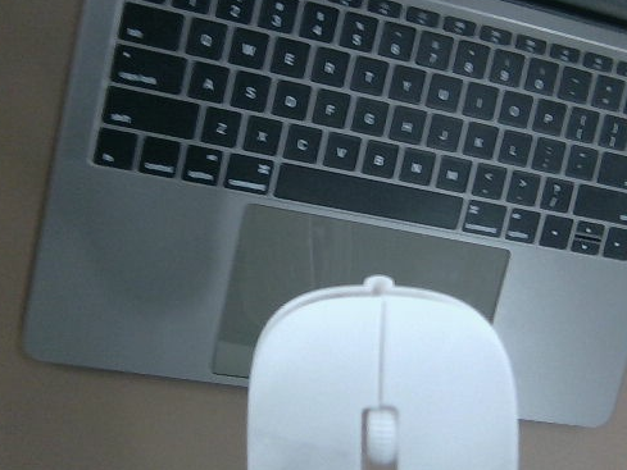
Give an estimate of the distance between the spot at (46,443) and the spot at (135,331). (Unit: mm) Best guess: 71 mm.
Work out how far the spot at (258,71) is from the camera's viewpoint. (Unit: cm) It's 27.0 cm away.
